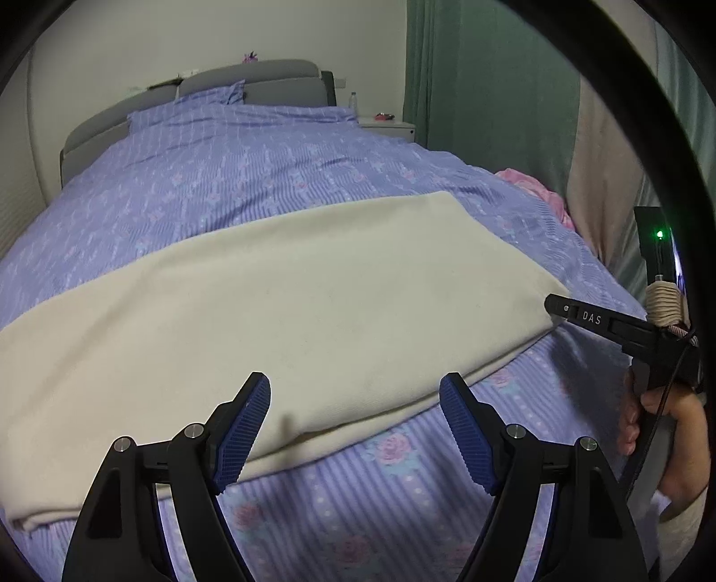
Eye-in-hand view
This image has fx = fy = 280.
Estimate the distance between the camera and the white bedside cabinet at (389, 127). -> approx. 147.8 cm
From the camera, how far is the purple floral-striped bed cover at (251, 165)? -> approx. 47.1 cm
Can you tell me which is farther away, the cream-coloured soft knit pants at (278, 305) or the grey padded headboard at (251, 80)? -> the grey padded headboard
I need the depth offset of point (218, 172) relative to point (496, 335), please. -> approx. 25.7 cm
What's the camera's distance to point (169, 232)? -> approx. 30.6 cm
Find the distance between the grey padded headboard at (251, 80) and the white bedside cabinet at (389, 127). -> approx. 90.2 cm
